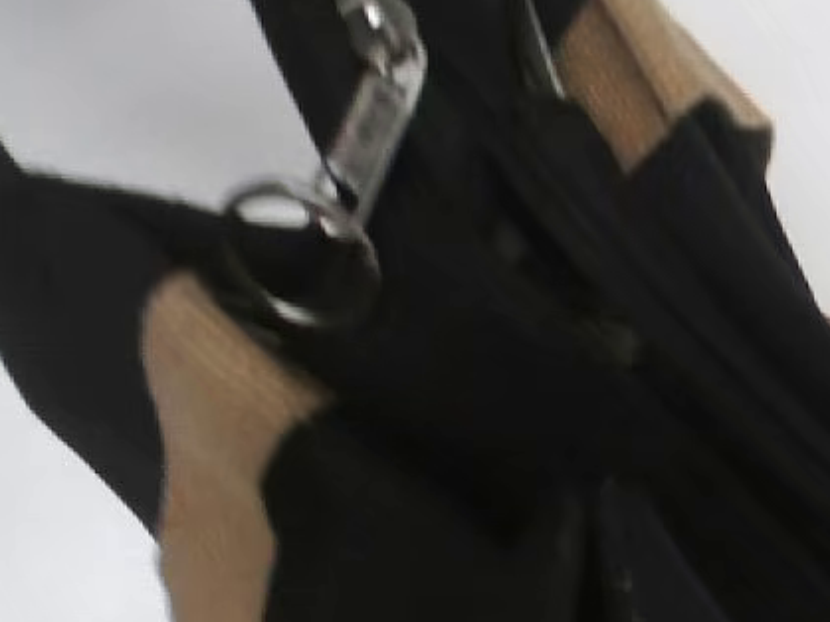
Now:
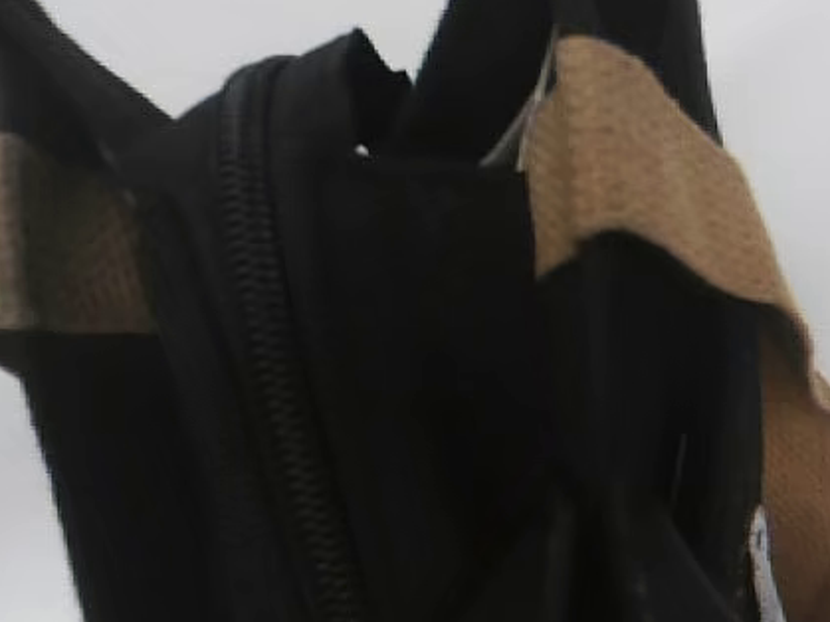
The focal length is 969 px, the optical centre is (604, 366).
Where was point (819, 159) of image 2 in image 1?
out of view
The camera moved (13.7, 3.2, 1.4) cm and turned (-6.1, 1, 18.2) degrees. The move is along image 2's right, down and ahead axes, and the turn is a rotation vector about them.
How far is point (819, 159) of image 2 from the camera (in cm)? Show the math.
Match in image 1: out of view, so can't triangulate
Depth ≈ 35.2 cm
